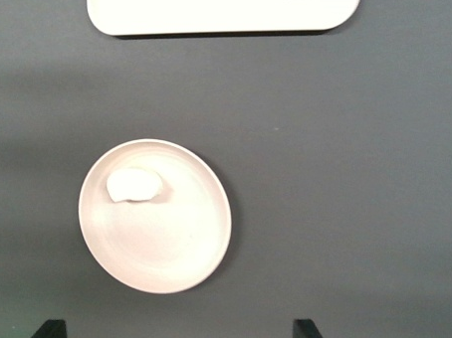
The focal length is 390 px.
Depth to the plate at (160, 245), please. (Unit: cm)
Depth: 50.1 cm.
What does the plate at (160, 245) measure across in cm?
Approximately 19.5 cm.
